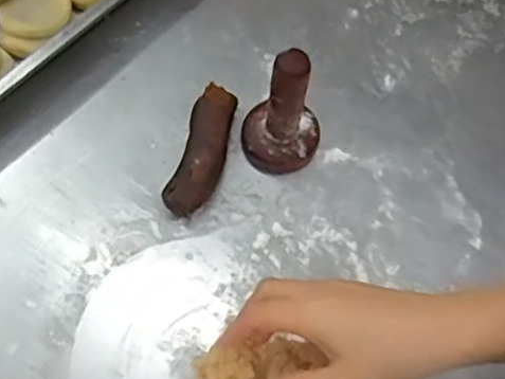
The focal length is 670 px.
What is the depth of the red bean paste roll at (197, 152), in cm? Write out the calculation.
Endpoints: (225, 89), (180, 217)
Actual size ≈ 12.0 cm
Size in the image = sqrt((225 - 180)^2 + (217 - 89)^2) = 136 px
Distance from the camera = focal length * actual size / size in the image = 670 * 12.0 / 136 = 59.1 cm
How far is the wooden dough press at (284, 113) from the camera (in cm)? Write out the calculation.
Endpoints: (277, 54), (294, 172)
Actual size ≈ 9.8 cm
Size in the image = sqrt((294 - 277)^2 + (172 - 54)^2) = 119 px
Distance from the camera = focal length * actual size / size in the image = 670 * 9.8 / 119 = 55.2 cm
